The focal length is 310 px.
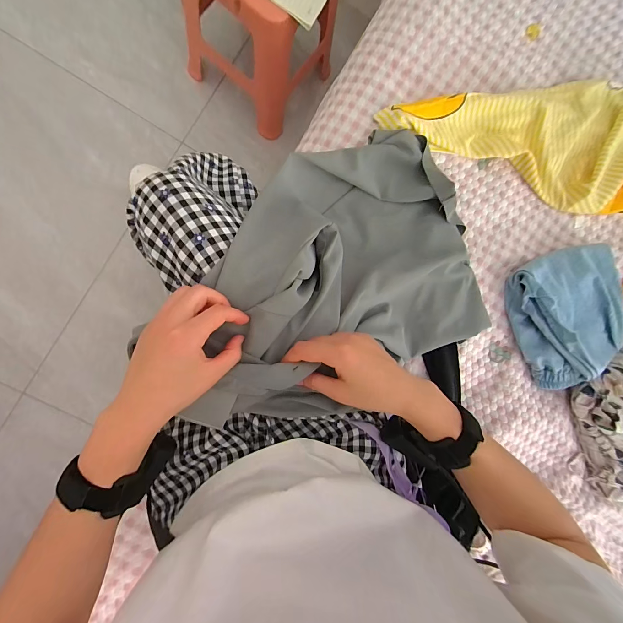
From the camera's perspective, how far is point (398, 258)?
1.594 ft

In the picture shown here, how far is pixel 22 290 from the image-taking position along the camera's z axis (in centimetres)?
82.6

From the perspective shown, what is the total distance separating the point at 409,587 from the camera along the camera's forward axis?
0.228 metres

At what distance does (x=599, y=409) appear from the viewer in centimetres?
54.4

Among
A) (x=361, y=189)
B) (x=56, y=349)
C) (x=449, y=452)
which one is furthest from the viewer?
(x=56, y=349)

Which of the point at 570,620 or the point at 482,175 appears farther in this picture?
the point at 482,175

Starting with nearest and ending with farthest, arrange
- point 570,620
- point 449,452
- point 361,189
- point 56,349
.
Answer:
point 570,620
point 449,452
point 361,189
point 56,349

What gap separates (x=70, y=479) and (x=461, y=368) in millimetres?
559

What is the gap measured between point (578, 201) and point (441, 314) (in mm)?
340

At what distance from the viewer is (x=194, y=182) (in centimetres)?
34.6

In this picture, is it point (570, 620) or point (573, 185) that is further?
point (573, 185)

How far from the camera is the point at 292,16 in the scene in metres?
0.626

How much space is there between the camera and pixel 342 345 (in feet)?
0.997

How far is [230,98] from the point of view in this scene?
3.098 feet

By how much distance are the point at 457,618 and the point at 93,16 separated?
1440 mm

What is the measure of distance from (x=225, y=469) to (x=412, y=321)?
34.7cm

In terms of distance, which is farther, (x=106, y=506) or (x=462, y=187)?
(x=462, y=187)

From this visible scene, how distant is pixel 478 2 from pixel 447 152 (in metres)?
0.274

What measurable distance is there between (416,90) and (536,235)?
0.342 m

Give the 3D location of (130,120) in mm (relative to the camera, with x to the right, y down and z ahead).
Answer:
(-521, -550, 895)

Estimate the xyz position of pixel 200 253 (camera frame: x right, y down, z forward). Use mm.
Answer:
(-113, -59, 318)

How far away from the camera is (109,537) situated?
0.978 feet

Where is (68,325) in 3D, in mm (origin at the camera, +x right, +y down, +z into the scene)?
(-673, 40, 859)
